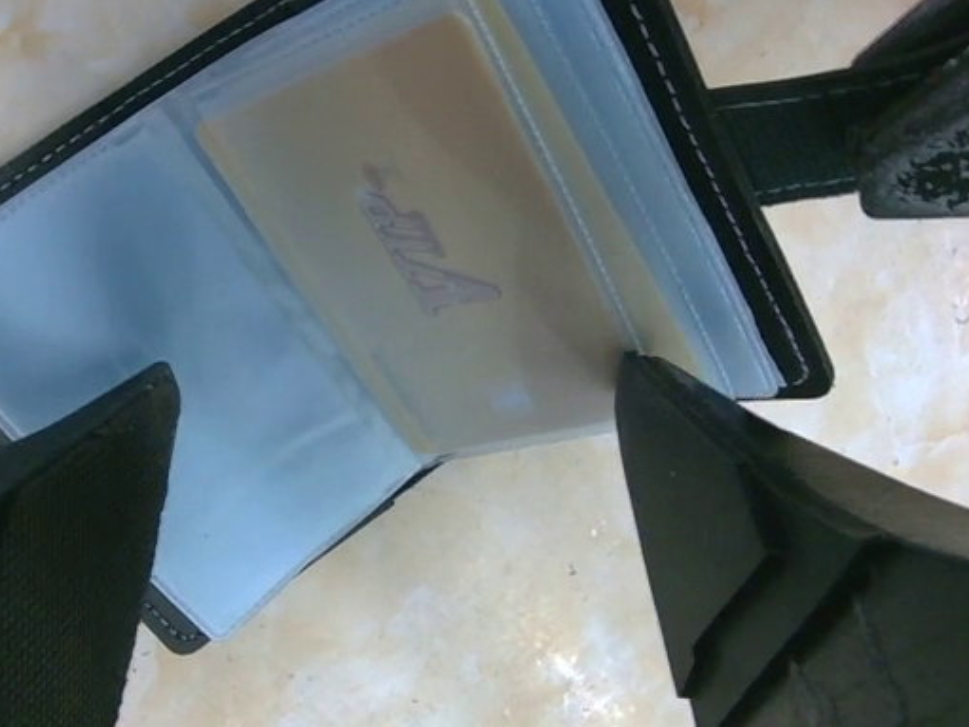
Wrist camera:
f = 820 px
Q: After the gripper moves 0.7 cm in its pointing direction, are the fingertips short of the point level with the beige card at pixel <376, 158>?
A: yes
Q: Please determine whether the card holder at pixel <404, 205> is within 5 cm of the gripper's fingertips in straight-line distance.
A: yes
